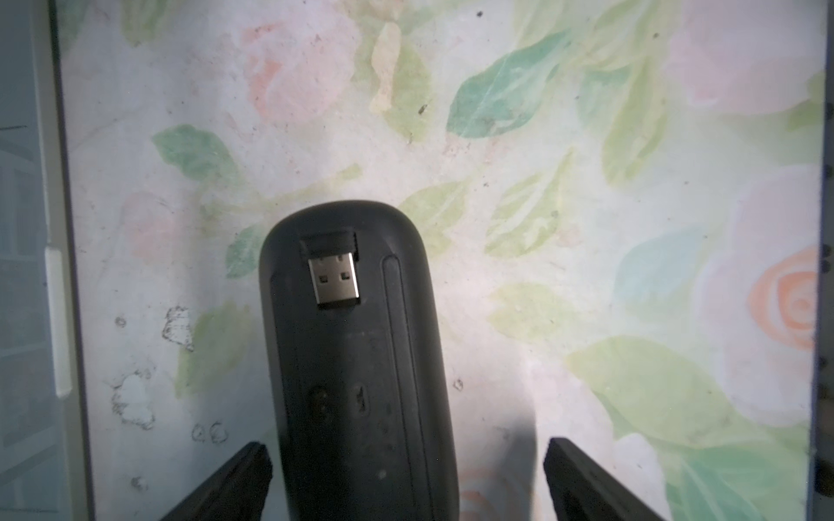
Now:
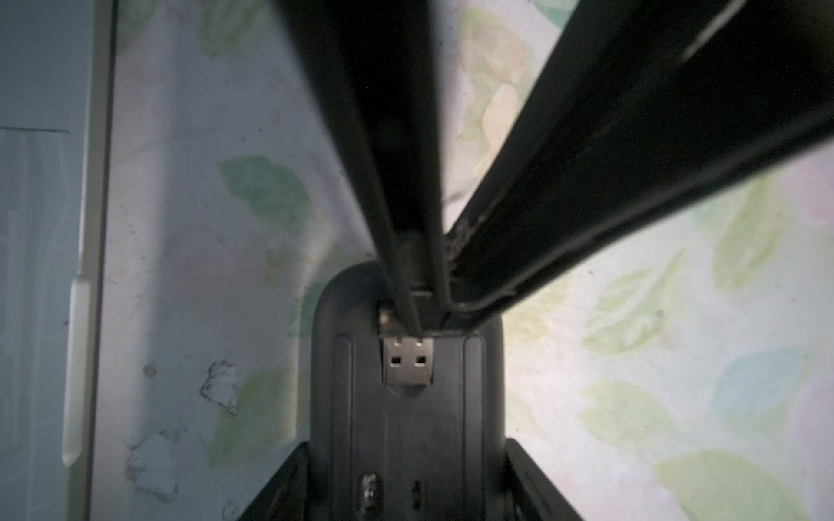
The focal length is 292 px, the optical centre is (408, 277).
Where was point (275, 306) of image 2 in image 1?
[214, 253]
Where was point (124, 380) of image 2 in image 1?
[101, 331]
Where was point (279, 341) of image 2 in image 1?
[221, 283]
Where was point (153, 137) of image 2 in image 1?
[98, 123]
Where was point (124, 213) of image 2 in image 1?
[84, 191]
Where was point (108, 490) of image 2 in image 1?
[100, 423]
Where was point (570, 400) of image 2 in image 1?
[480, 305]
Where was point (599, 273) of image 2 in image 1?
[495, 186]
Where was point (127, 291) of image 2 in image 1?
[94, 257]
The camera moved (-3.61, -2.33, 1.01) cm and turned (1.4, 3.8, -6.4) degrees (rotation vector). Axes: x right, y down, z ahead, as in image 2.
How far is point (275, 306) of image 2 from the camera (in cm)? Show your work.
In image 1: (214, 253)
Lens distortion: small
With the camera's turn undone = (214, 253) rotated by (-1.4, -3.8, 6.4) degrees = (189, 236)
Shift in x = 189 - 275 = -86 px
Pixels from centre = 189 - 408 = -219 px
Depth = (focal length × move right - pixels from centre × move ahead) / shift = (292 × (-3.61) - (-219) × 1.01) / (-86) = (-1054.12 - (-221.19)) / (-86) = -832.93 / (-86) = 9.7 cm
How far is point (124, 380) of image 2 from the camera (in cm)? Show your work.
In image 1: (101, 331)
Lens distortion: small
With the camera's turn undone = (101, 331) rotated by (-1.4, -3.8, 6.4) degrees = (51, 304)
Shift in y = 304 - 380 = -76 px
Pixels from centre = 304 - 277 = 27 px
Depth = (focal length × move down - pixels from centre × move ahead) / shift = (292 × (-2.33) - 27 × 1.01) / (-76) = (-680.36 - 27.27) / (-76) = -707.63 / (-76) = 9.3 cm
